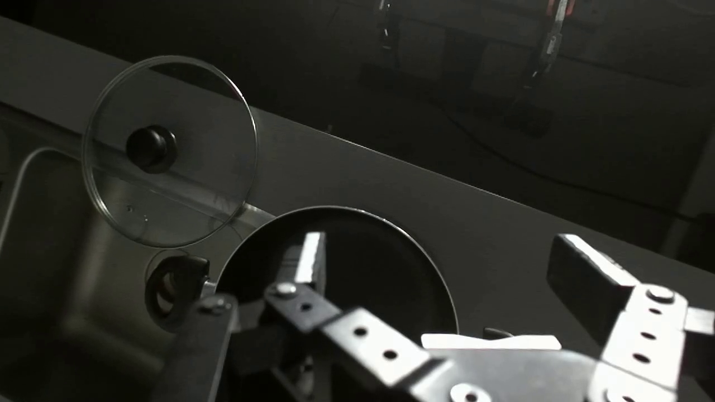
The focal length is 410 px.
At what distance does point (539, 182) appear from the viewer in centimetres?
116.1

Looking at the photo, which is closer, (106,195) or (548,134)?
(106,195)

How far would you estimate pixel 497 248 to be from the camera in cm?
46.3

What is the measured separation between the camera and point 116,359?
0.69 metres

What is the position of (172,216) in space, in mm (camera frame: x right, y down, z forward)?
(-247, 18, 543)

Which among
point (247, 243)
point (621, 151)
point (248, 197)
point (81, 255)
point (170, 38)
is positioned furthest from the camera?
point (170, 38)

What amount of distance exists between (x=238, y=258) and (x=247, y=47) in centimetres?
113.3

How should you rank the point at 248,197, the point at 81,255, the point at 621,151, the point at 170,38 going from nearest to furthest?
the point at 248,197, the point at 81,255, the point at 621,151, the point at 170,38

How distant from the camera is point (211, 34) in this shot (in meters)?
1.39

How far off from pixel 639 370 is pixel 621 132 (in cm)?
122.7

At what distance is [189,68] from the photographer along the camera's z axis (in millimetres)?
521

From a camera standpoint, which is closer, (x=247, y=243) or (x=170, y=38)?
(x=247, y=243)

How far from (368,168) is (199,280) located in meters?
0.22

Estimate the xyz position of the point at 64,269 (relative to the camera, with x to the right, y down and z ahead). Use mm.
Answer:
(-463, 106, 644)

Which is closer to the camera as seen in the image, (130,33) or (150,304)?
(150,304)

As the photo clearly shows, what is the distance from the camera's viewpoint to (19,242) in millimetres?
591

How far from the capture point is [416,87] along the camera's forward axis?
123.6 centimetres

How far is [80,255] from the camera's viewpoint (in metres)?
0.65

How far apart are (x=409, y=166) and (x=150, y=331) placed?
523 millimetres

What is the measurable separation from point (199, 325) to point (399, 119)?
119.8cm

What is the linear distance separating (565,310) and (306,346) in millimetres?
434

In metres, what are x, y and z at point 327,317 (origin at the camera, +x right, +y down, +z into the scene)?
(-0.008, 0.028, 0.100)

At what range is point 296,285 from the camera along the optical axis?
0.12 m
